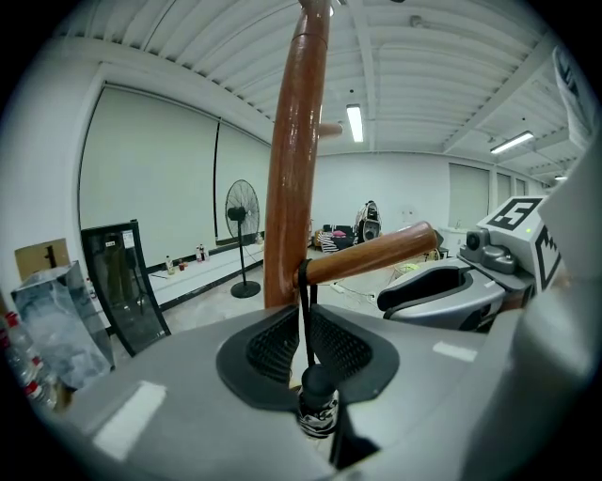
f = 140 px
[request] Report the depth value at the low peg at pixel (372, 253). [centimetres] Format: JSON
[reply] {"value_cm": 8.8}
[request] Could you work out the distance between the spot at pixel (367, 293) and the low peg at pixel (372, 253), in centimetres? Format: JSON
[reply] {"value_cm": 186.8}
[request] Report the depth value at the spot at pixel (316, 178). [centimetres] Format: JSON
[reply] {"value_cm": 373.5}
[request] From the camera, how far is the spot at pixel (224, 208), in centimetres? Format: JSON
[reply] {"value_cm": 200.0}
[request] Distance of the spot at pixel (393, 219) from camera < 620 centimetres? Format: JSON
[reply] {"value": true}
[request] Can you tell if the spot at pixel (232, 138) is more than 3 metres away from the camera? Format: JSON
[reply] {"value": false}
